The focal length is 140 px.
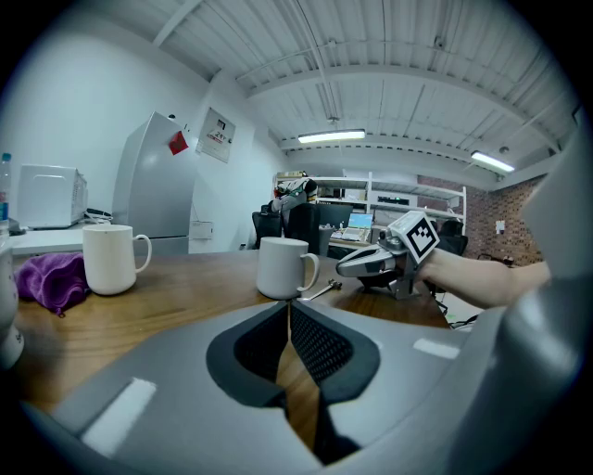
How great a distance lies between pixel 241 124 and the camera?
64.37 inches

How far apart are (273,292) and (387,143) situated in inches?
130.41

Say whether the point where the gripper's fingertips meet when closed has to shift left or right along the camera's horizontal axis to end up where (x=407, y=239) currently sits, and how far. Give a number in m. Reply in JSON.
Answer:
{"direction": "right", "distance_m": 0.169}

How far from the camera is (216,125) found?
4.140ft

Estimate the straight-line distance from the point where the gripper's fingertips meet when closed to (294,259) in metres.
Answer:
0.111

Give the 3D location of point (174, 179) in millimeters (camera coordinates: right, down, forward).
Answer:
(-839, -395, 747)

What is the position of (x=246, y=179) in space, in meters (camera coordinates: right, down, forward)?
(-0.760, -0.884, 2.013)

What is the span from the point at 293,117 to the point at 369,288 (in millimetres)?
2939

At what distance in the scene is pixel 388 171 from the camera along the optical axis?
248.1cm

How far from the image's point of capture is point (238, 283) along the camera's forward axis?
0.266 m

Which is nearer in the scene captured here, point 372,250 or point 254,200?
point 372,250

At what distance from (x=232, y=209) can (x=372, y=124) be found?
2814mm

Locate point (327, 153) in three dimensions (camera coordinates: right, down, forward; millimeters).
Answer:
(736, -1944, 2952)

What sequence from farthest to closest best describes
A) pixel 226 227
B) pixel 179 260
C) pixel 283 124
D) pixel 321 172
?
pixel 321 172, pixel 283 124, pixel 226 227, pixel 179 260

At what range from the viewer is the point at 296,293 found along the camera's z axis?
0.769 feet

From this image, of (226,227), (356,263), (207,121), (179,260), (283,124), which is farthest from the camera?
(283,124)

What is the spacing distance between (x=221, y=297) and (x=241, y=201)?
2009 mm

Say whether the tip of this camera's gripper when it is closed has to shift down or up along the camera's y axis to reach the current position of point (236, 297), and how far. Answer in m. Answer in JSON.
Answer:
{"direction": "down", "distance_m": 0.048}

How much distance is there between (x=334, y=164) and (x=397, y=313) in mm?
3411

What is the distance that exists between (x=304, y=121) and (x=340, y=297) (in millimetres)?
3002

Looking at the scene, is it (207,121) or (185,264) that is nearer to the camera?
(185,264)

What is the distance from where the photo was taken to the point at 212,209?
151.3cm

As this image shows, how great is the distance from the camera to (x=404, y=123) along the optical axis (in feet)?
5.464

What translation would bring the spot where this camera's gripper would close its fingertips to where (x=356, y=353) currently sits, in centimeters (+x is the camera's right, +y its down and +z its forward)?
(1.2, -1.5, -7.4)

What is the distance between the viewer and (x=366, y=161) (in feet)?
8.584

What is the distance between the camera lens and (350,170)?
9.399 feet

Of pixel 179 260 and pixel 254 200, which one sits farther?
pixel 254 200
